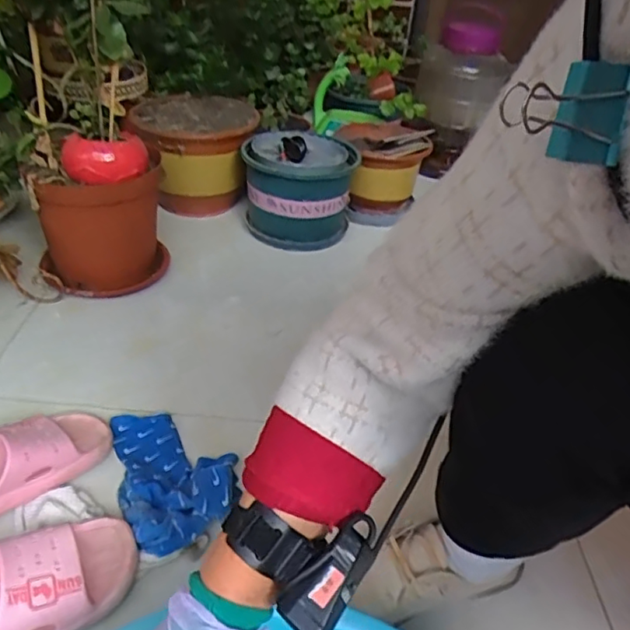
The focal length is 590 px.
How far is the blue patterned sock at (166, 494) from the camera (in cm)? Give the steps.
Edge pixels: (164, 413), (164, 557)
Real size ≈ 17.7 cm
Size in pixels = 557 - 413 = 144 px
Depth = focal length · real size / size in pixels = 590 · 17.7 / 144 = 72.5 cm
